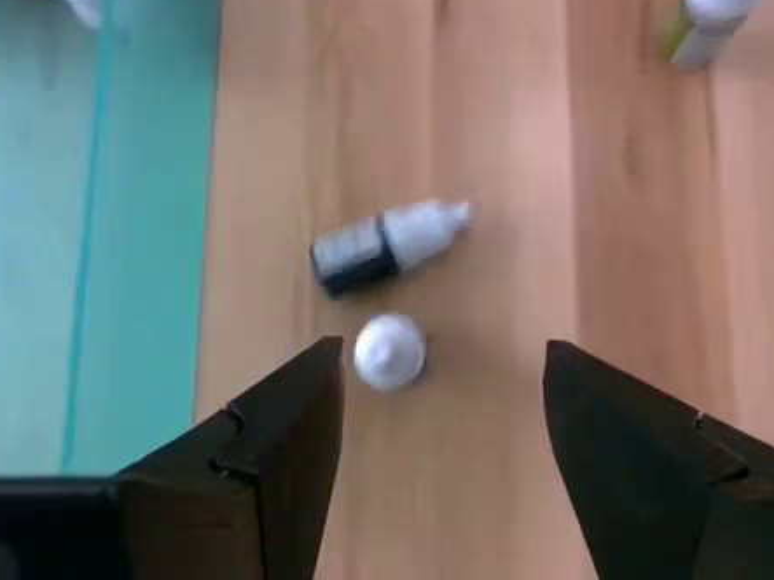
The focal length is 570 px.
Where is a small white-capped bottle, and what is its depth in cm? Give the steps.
Pixel: (388, 355)
Edge pixels: (389, 315), (389, 390)
Apparent size = 390 - 315 = 75 px
True size ≈ 1.9 cm
Distance = focal length · true size / apparent size = 570 · 1.9 / 75 = 14.4 cm
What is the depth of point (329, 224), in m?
0.182
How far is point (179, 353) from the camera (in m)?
0.181
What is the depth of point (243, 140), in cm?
19.0
